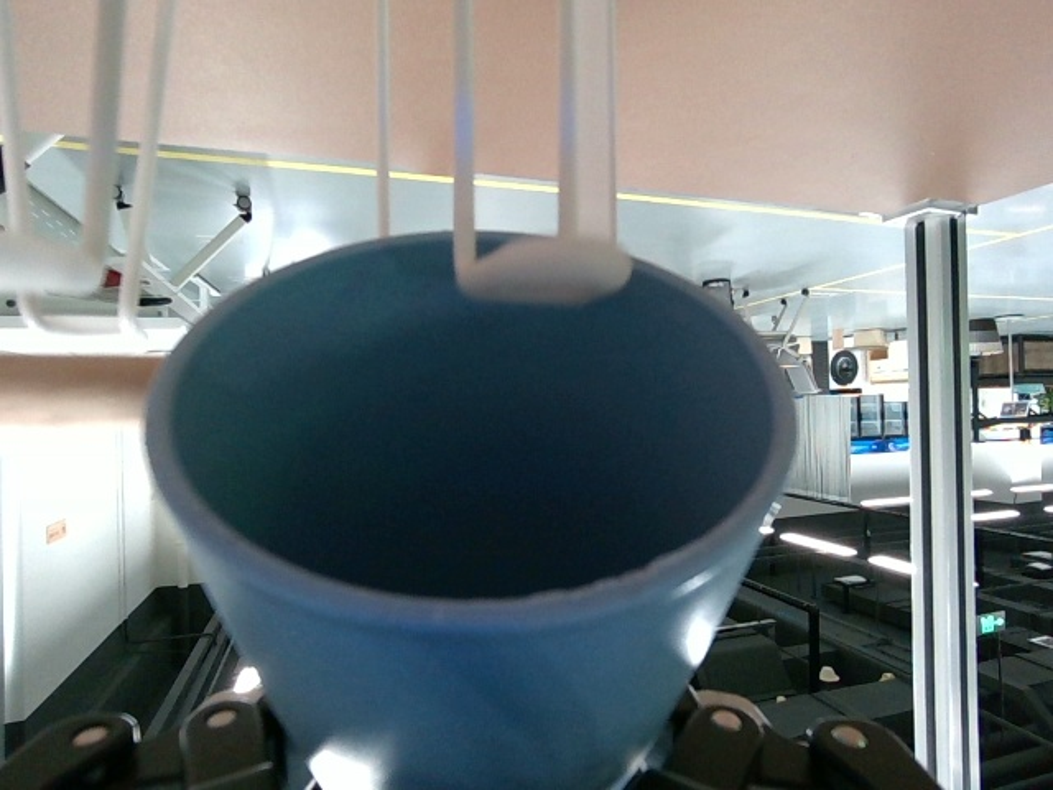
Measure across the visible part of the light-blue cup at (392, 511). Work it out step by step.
True span ≈ 7.2 cm
Edge pixels: (171, 511), (765, 511)
Span in the image = 765 - 171 = 594 px
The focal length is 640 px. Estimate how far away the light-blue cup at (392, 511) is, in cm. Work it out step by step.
Depth = focal length * true span / span in the image = 640 * 7.2 / 594 = 7.8 cm
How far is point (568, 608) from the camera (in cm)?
7.1
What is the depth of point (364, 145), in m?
0.410
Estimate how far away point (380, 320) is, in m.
0.129
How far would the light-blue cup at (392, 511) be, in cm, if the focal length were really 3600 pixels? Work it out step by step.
Depth = focal length * true span / span in the image = 3600 * 7.2 / 594 = 43.6 cm
